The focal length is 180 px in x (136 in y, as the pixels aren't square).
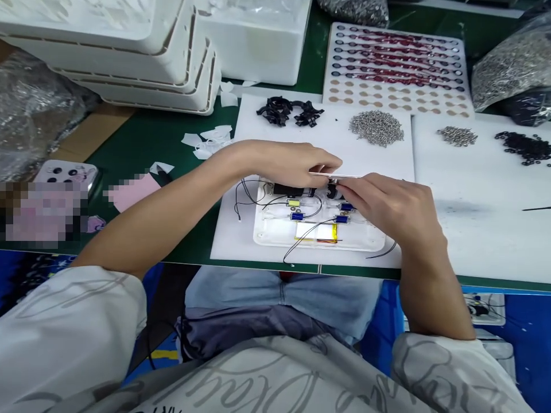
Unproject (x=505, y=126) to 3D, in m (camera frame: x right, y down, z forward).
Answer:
(0.439, -0.202, 0.307)

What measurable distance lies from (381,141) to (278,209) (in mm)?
242

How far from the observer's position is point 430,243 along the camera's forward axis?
194 millimetres

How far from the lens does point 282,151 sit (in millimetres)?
179

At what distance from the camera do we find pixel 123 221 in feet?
0.643

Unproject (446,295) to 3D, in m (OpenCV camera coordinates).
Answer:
(0.221, 0.153, 0.218)

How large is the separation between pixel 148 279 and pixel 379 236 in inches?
26.32

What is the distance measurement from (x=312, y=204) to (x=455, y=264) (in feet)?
0.842

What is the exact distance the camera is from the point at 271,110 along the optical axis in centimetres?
30.3

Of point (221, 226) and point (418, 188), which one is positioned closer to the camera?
point (418, 188)

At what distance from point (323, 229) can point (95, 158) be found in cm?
39.9

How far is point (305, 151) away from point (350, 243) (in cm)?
18.1

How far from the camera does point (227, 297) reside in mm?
373

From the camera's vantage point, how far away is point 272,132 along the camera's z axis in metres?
0.304

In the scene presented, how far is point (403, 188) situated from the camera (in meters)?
0.175

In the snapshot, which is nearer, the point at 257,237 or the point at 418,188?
the point at 418,188

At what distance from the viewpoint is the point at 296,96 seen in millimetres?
332

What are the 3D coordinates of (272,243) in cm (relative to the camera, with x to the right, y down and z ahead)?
(-0.4, 6.7, 24.5)

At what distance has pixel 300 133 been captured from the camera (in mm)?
305

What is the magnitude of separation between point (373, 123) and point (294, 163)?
0.780 ft
